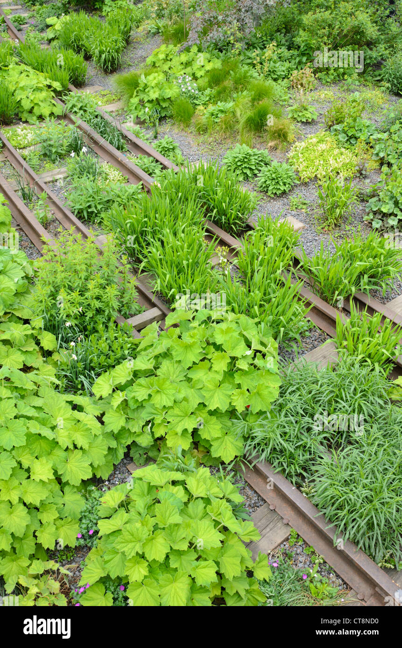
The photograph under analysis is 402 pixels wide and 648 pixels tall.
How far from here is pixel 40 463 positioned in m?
3.60

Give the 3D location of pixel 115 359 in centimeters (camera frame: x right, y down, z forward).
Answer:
(-80, 33, 472)

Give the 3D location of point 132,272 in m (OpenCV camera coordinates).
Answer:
(-0.78, -0.58, 5.78)

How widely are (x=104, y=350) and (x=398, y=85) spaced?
7512mm

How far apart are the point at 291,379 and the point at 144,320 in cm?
162

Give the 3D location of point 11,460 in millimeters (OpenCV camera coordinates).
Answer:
(-1300, 940, 3479)

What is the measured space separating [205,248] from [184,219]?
1.42 ft

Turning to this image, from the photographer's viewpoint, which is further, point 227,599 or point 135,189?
point 135,189

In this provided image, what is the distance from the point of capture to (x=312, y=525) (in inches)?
147

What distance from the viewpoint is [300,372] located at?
4.51m

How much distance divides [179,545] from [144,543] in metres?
0.23

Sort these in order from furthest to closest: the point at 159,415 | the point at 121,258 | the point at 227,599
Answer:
the point at 121,258 → the point at 159,415 → the point at 227,599

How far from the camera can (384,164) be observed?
23.0ft

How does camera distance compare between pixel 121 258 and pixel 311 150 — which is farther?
pixel 311 150

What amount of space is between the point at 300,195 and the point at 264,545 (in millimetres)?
4687

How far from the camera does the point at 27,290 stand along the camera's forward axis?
17.1 feet

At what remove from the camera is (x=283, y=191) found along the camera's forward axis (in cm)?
688

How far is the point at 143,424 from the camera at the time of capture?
420 centimetres

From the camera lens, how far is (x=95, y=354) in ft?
15.1

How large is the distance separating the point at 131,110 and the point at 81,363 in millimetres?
5596

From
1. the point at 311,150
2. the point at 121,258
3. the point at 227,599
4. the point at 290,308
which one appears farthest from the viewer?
the point at 311,150

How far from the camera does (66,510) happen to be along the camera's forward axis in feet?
12.2
